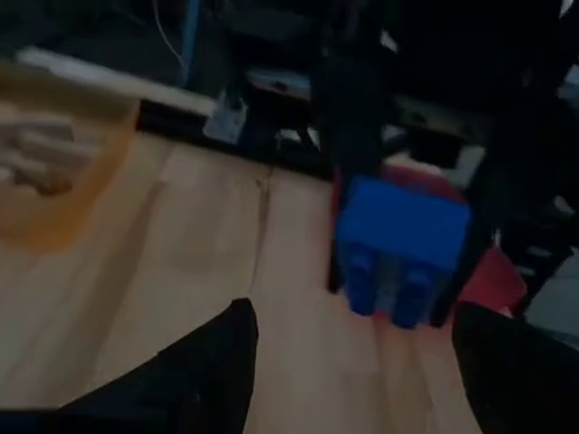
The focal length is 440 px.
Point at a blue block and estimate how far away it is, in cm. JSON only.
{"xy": [402, 226], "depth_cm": 11.6}
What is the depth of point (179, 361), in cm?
7.2
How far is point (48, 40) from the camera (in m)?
2.724
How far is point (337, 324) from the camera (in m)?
0.457
